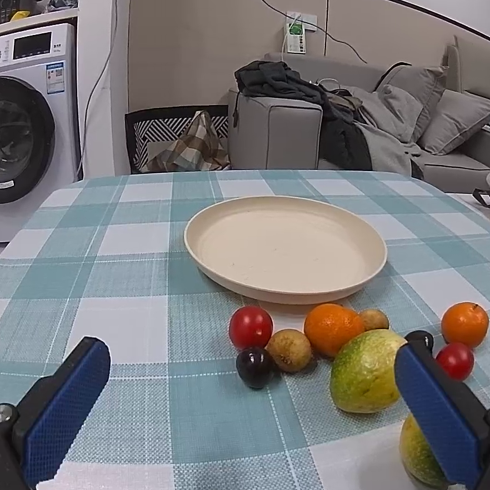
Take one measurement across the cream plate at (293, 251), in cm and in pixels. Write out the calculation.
Physical size ≈ 19.0 cm
Opposite edges: (187, 250), (386, 250)
Apparent size = 386 − 187 = 199 px
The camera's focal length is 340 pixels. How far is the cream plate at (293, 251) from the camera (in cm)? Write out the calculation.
Depth = focal length × physical size ÷ apparent size = 340 × 19.0 ÷ 199 = 32.5 cm
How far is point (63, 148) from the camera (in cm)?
104.5
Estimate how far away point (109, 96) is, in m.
1.04
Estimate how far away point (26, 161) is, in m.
1.00
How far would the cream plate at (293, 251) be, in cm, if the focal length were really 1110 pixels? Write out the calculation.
Depth = focal length × physical size ÷ apparent size = 1110 × 19.0 ÷ 199 = 106.0 cm
